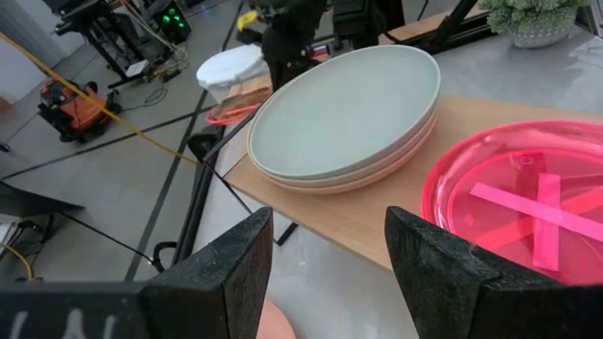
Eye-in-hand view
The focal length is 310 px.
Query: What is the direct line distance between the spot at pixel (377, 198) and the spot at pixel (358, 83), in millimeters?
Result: 152 mm
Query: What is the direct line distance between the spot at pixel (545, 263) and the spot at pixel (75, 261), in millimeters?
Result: 2353 mm
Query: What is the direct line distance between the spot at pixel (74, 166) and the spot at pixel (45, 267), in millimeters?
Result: 1200 mm
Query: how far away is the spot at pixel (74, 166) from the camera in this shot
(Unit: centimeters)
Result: 281.0 cm
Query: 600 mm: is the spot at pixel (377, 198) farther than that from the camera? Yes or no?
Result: No
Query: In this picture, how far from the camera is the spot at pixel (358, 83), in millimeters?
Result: 347 mm
